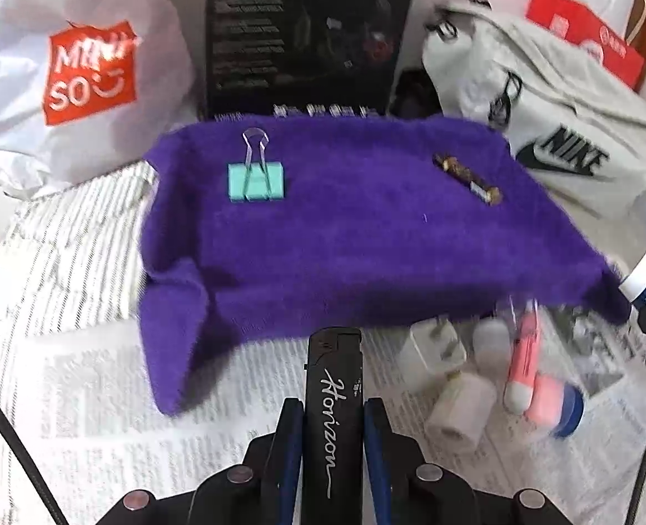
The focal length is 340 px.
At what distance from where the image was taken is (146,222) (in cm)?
19.2

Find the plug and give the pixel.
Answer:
[432, 350]

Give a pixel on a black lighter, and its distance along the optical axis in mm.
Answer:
[332, 425], 106 mm

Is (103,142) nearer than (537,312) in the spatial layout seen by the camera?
No

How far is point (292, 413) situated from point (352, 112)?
36.1 cm

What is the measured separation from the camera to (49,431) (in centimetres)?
12.5

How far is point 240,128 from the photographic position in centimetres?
29.1

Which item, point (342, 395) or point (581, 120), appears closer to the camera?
point (342, 395)

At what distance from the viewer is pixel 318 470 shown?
97 mm

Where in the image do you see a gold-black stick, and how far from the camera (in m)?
(467, 179), 0.311 m

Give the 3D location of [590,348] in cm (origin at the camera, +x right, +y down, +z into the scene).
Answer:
(21.0, 5.7, 20.1)

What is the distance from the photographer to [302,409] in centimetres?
11.3

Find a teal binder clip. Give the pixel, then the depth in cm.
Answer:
(256, 181), 25.8 cm

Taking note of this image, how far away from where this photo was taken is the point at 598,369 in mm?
188

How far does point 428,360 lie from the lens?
153 mm

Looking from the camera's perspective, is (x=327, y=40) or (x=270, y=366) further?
(x=327, y=40)

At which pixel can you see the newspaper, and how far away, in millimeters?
(103, 436), 131 millimeters

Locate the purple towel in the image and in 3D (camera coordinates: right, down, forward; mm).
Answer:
(354, 225), at (23, -27, 250)

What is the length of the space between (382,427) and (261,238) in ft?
0.541

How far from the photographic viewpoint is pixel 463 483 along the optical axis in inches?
2.52

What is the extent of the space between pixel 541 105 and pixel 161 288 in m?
0.402

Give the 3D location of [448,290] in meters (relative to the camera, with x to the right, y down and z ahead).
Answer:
(0.069, 0.014, 0.179)

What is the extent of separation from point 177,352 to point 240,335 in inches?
1.53
